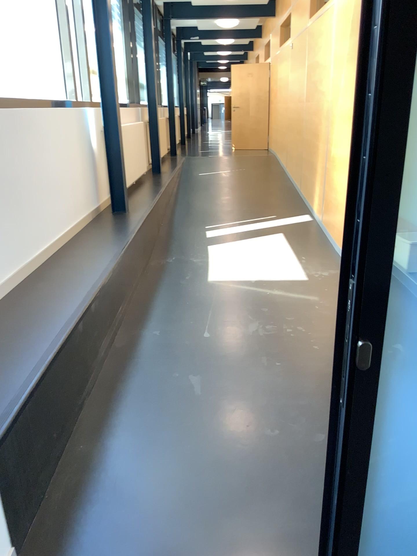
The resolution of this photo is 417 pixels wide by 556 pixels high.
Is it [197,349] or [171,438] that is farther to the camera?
[197,349]

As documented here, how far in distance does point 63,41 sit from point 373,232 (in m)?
4.03

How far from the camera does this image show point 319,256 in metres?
4.80

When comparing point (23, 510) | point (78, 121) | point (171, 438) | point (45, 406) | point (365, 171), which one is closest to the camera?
point (365, 171)

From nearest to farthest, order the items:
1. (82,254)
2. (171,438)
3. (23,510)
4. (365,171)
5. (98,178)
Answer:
(365,171) → (23,510) → (171,438) → (82,254) → (98,178)

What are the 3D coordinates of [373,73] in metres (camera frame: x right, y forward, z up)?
(0.31, 0.85, 0.37)

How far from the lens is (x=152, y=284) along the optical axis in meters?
4.18

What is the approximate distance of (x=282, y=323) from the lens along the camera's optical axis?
3.40 m

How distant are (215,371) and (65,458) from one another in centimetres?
102

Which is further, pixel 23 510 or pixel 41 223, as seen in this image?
pixel 41 223

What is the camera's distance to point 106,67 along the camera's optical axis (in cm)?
453

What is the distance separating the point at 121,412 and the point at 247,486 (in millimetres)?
813

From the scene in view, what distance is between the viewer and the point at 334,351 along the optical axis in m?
1.12

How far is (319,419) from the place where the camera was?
2.36 m

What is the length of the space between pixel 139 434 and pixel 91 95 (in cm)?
345

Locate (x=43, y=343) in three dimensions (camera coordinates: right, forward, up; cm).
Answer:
(-77, 217, -33)

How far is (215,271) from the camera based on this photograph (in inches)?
175

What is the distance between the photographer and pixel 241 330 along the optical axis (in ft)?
10.9

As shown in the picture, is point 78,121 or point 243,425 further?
point 78,121

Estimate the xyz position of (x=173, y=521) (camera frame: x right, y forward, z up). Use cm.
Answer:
(-13, 179, -97)

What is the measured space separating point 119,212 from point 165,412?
286cm

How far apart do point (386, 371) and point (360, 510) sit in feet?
1.34

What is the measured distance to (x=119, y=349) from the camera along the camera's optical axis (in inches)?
121
